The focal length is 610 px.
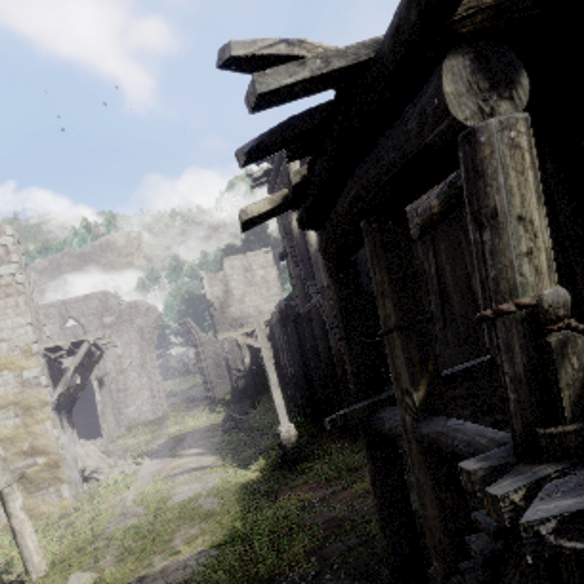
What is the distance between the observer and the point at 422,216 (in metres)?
10.0

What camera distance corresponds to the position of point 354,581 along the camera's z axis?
8401 mm

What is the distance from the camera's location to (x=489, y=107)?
332 centimetres

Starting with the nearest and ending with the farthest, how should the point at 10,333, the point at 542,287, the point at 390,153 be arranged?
the point at 542,287, the point at 390,153, the point at 10,333

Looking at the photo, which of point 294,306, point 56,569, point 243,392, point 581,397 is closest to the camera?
point 581,397

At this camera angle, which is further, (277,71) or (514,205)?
(277,71)

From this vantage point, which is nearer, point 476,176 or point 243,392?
point 476,176

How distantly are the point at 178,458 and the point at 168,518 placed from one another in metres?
11.6

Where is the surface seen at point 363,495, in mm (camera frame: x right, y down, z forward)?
(1610, 4268, 12931)

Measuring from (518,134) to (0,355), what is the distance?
2579 cm

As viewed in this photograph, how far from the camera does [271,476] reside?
18.9 meters

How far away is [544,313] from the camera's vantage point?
9.51ft

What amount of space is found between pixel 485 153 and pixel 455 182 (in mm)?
5408

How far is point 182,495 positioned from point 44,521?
20.9 ft

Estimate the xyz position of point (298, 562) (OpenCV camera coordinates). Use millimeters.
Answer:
(203, 4342, 10111)

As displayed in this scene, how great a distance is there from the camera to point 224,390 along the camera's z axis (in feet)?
166

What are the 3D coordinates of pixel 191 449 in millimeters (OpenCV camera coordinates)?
(-4360, 7325, 30110)

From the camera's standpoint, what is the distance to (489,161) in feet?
10.3

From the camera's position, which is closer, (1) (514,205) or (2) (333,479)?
(1) (514,205)

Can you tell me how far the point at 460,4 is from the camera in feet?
10.5

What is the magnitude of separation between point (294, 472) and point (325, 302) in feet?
18.5

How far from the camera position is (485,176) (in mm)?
3131

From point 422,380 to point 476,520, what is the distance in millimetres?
1624
